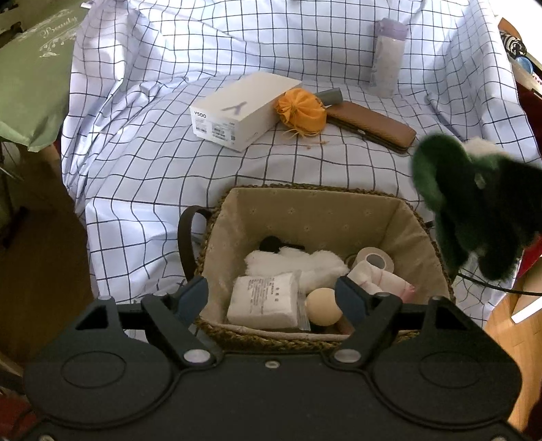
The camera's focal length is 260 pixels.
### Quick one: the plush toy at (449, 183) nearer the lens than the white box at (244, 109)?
yes

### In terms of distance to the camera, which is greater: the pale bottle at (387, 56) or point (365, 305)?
the pale bottle at (387, 56)

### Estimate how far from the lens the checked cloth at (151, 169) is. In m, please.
0.322 m

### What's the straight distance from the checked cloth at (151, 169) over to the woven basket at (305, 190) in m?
0.210 m

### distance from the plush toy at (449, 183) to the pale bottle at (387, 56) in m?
0.465 m

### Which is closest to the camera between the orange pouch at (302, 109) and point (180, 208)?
point (180, 208)

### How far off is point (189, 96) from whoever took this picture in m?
0.441 m

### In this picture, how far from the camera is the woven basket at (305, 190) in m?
0.291 m

